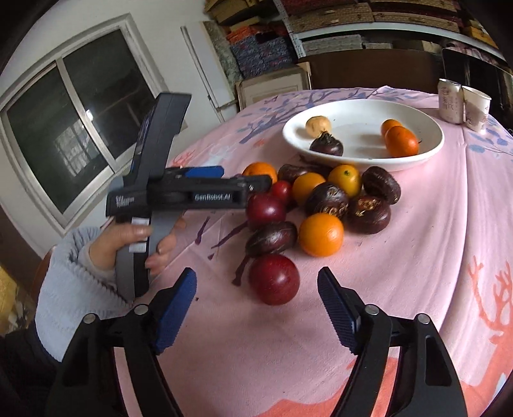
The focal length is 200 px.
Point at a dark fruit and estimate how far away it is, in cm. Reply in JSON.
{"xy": [273, 275], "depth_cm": 12.8}
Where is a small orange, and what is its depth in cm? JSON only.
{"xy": [321, 232], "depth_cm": 14.3}
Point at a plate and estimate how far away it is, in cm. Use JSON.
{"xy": [357, 120], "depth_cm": 30.1}
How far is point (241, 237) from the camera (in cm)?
20.9
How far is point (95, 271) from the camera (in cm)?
14.7
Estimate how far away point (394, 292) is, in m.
0.11
